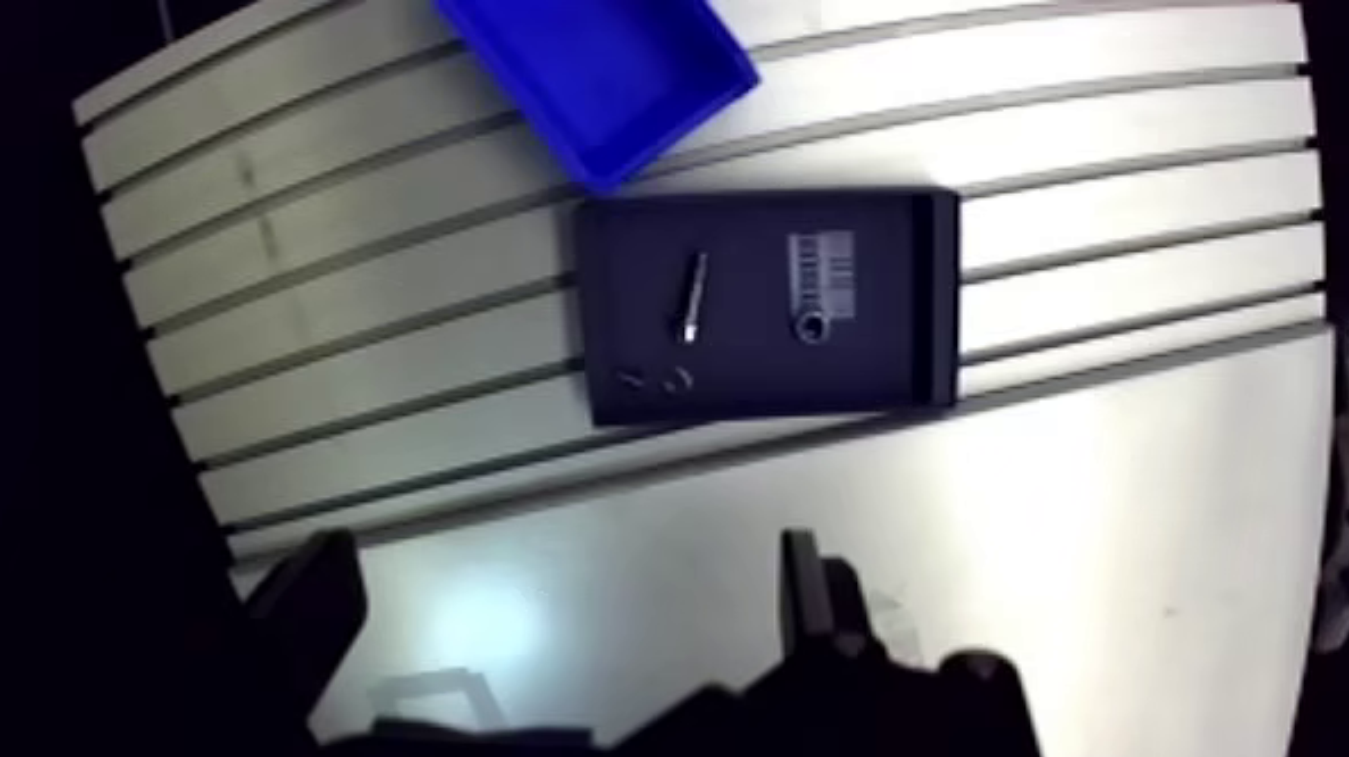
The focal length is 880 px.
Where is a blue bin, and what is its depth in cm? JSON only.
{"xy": [615, 69], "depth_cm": 44.4}
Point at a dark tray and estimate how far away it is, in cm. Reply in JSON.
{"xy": [881, 367], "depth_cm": 50.5}
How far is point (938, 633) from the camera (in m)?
0.568
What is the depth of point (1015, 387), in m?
0.519
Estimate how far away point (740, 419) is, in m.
0.495
